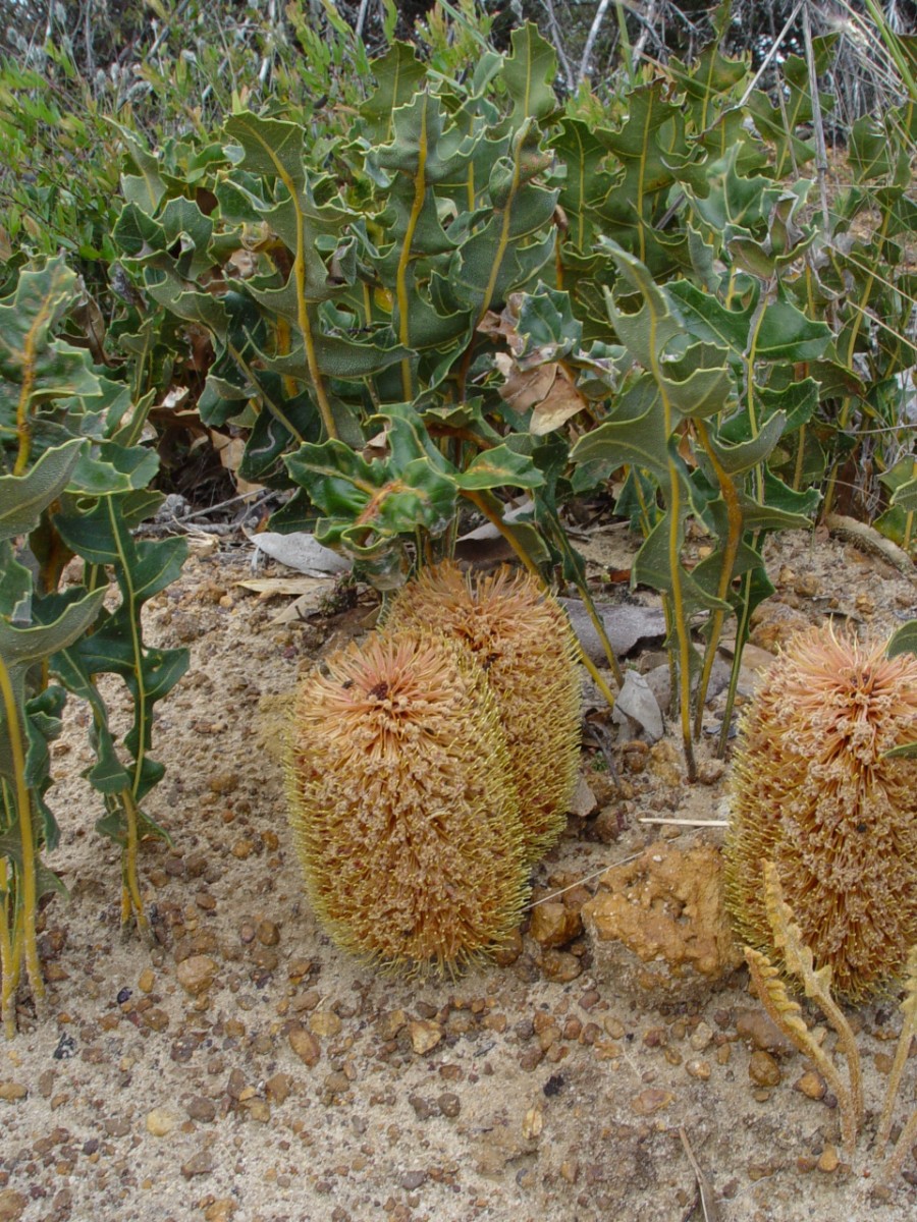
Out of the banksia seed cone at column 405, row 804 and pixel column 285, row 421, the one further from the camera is pixel column 285, row 421.
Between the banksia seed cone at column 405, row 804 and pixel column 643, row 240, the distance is 31.1 cm.
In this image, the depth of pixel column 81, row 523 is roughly 64.2 cm.
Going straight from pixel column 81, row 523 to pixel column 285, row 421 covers 11.7 cm.
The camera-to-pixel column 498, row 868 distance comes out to 63.1 cm.
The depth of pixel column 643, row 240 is 76.7 cm.
